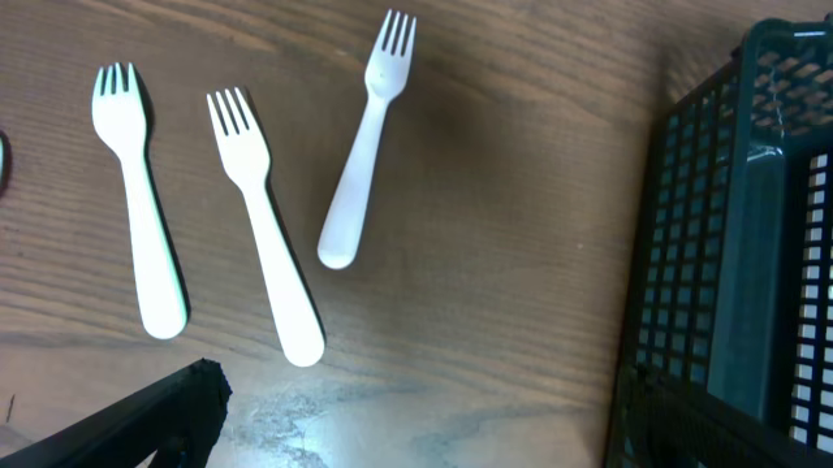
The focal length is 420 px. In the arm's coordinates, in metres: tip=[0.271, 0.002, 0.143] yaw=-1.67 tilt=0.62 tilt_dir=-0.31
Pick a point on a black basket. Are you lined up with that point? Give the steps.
Black basket: pixel (764, 336)
Where the gripper would land, going straight down: (377, 329)
Offset right in the image ≈ 0.253 m
Offset up in the image ≈ -0.005 m
Image right, in the arm's axes = (cos(yaw), sin(yaw)) = (cos(-1.67), sin(-1.67)) = (-0.099, -0.995)
Image up, in the arm's axes = (-sin(yaw), cos(yaw)) = (0.995, -0.099)
Move = offset right × image right + offset up × image up = 0.253 × (-0.099, -0.995) + (-0.005) × (0.995, -0.099) = (-0.030, -0.251) m
Target = tip + move = (0.271, 0.002) + (-0.030, -0.251) = (0.241, -0.249) m
Length of the move = √((-0.030)² + (-0.251)²) = 0.253 m
Lined up (within 0.02 m)? 0.253 ≥ 0.02, so no
